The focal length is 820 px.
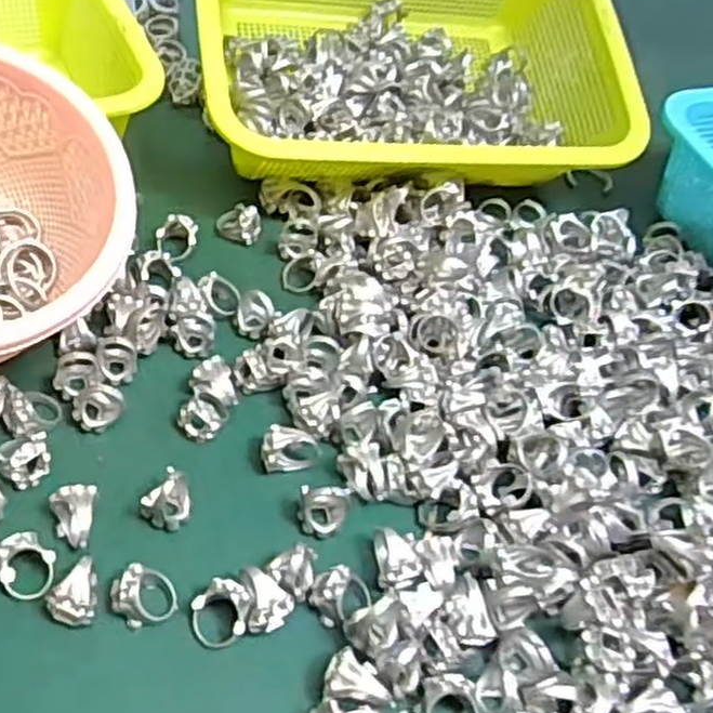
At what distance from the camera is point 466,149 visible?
530mm

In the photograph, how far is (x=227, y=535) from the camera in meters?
0.361

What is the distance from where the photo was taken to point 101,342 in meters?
0.392

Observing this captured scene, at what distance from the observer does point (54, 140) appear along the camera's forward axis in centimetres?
36.5

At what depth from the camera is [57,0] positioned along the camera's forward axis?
52.6cm

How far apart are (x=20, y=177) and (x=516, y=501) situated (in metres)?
0.282

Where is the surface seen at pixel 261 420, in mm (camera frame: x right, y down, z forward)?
(-48, 31, 403)

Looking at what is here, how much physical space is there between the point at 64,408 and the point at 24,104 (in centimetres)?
14.3

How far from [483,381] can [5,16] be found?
40.8 centimetres

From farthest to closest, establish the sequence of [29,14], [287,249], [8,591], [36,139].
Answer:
[29,14], [287,249], [36,139], [8,591]

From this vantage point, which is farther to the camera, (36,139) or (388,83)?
(388,83)

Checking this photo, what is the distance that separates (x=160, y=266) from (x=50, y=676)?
22.0 cm

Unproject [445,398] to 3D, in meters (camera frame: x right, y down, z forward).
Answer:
(0.042, 0.021, 0.426)

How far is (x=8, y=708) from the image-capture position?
297 mm

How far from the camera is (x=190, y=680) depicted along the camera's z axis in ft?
1.047

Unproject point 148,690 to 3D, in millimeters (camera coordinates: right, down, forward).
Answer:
(-81, 130, 313)

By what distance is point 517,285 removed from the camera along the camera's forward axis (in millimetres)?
484

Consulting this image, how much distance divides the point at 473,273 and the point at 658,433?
5.12 inches

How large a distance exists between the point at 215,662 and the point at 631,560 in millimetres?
190

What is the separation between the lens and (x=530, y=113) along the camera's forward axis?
0.589 metres

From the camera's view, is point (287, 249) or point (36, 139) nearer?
point (36, 139)

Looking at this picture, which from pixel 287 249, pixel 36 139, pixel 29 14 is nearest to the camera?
pixel 36 139

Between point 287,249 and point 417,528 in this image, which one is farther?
point 287,249
